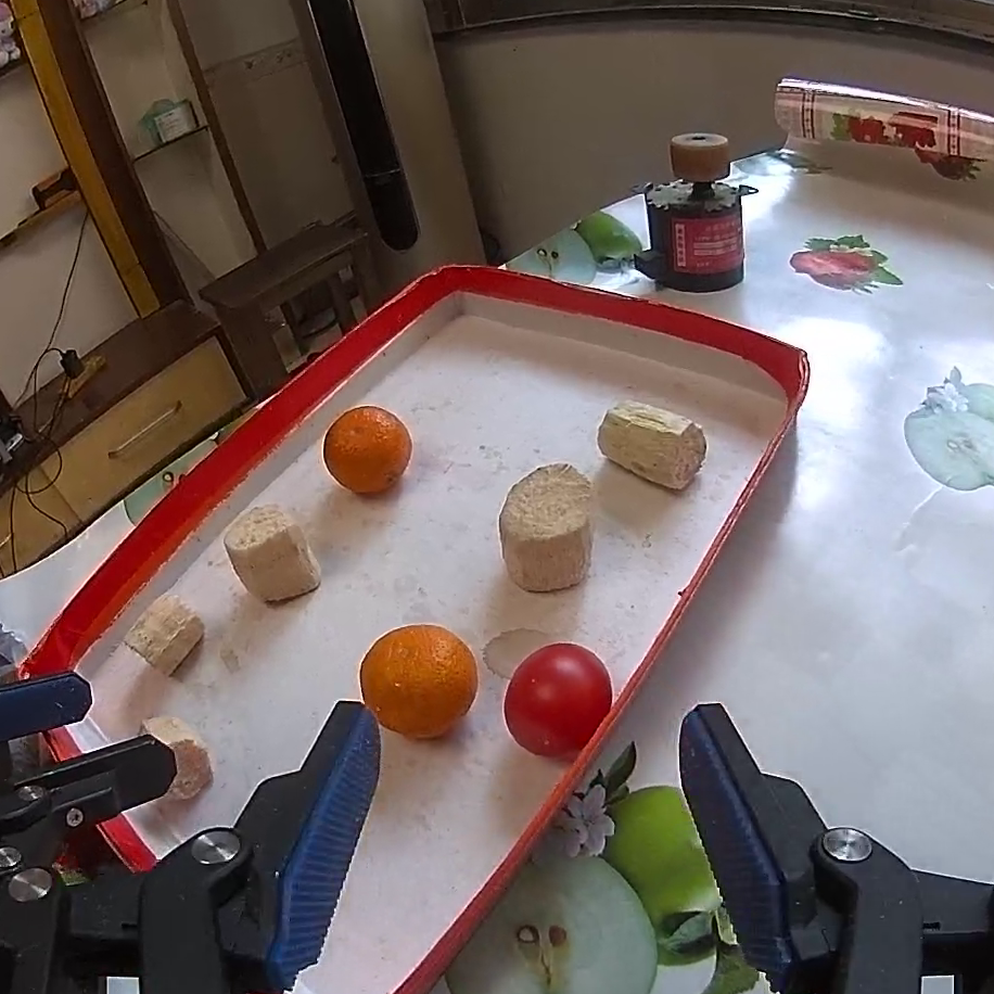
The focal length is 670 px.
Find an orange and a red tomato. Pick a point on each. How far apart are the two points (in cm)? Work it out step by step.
Orange: pixel (420, 671), depth ≈ 18.4 cm
Red tomato: pixel (559, 690), depth ≈ 17.7 cm
Difference across the image ≈ 3.9 cm
Depth difference = 18.4 − 17.7 = 0.7 cm
Straight-line distance = √(difference across the image² + depth difference²) = √(3.9² + 0.7²) = 4.0 cm
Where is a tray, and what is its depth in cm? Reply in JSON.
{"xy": [498, 367], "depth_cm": 32.2}
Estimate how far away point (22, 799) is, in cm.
11.5
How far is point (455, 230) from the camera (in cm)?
190.6
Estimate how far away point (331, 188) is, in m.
1.88
